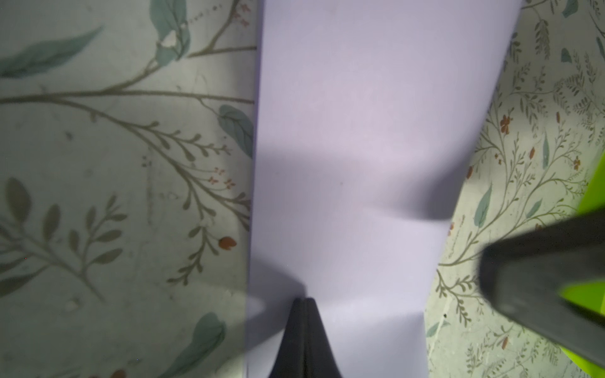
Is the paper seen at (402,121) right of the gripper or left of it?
right
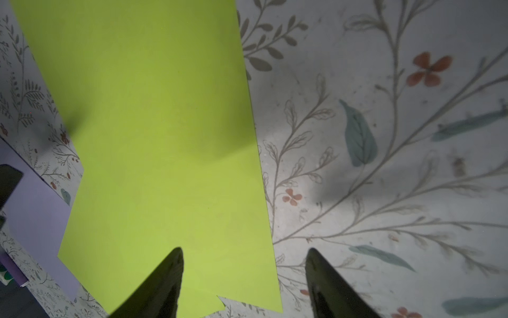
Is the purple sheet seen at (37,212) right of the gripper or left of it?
left
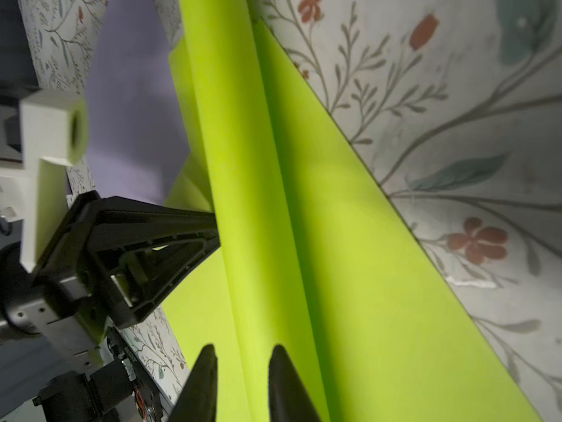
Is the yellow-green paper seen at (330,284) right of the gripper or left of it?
right
